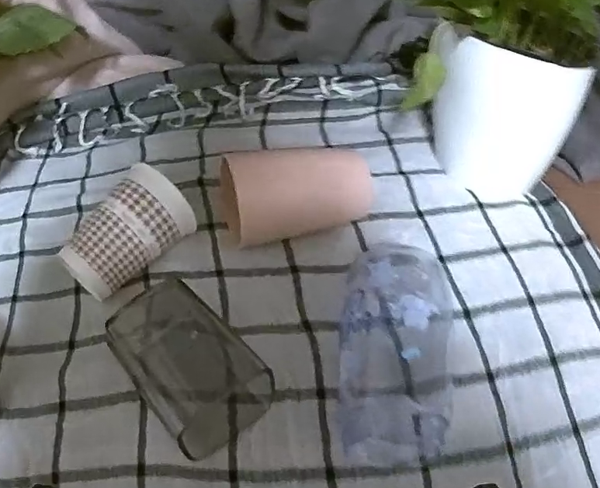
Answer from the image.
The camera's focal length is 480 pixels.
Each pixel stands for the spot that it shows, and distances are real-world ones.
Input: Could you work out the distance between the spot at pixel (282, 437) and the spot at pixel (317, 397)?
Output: 1.4 in
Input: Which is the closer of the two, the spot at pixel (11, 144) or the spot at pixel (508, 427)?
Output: the spot at pixel (508, 427)
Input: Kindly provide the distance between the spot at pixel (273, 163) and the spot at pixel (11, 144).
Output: 13.7 in
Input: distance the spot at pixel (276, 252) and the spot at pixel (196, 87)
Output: 9.3 in
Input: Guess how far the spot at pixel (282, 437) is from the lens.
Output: 10.8 in
